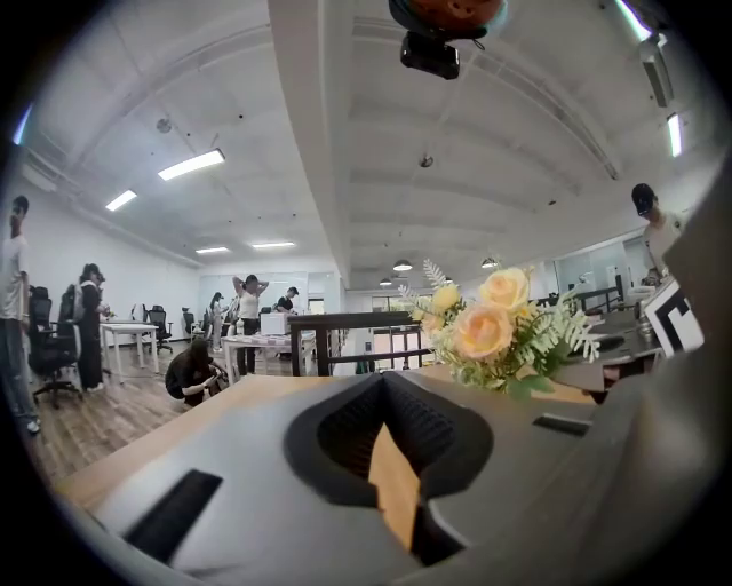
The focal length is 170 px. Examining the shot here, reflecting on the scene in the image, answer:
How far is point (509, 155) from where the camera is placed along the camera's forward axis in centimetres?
219.5

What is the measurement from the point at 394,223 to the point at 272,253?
390.5cm

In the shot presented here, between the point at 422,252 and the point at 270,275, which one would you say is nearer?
the point at 270,275

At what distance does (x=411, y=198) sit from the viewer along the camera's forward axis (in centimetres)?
372.3

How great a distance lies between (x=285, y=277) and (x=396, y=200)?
3860 mm

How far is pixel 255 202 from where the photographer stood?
343.3 cm

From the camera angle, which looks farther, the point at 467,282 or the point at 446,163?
the point at 467,282

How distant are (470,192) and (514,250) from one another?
10.951 ft

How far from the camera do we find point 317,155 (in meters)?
1.299

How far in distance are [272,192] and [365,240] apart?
3.131 metres

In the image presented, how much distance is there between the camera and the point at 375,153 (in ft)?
8.327

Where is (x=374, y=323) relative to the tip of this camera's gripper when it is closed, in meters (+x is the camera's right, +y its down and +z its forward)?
(0.007, 0.128, 0.930)

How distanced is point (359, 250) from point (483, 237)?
4540 millimetres

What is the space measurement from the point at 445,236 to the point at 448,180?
2.540 meters

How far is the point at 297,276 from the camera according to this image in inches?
199.19

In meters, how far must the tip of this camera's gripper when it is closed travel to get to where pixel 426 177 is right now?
4.018

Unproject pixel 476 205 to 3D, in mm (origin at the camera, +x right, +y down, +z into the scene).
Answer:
(2731, -2315, 3861)

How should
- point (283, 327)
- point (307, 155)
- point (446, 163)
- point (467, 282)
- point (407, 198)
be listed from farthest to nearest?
point (467, 282) → point (407, 198) → point (446, 163) → point (283, 327) → point (307, 155)

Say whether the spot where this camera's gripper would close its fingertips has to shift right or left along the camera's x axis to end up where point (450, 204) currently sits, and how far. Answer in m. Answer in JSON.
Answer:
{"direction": "right", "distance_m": 1.963}

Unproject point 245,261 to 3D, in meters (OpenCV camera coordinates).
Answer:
(-4.147, -1.048, 4.882)

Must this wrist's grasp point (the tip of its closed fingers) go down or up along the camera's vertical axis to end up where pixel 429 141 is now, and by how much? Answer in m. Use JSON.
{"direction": "up", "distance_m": 2.570}

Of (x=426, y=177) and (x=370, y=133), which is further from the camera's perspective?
(x=426, y=177)

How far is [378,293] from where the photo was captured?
5798 mm

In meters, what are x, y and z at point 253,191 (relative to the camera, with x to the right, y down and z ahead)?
(-2.655, -2.279, 3.097)

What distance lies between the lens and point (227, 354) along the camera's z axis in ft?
5.255

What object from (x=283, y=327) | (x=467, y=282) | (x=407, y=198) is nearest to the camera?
(x=283, y=327)

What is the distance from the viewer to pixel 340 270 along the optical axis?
14.902 feet
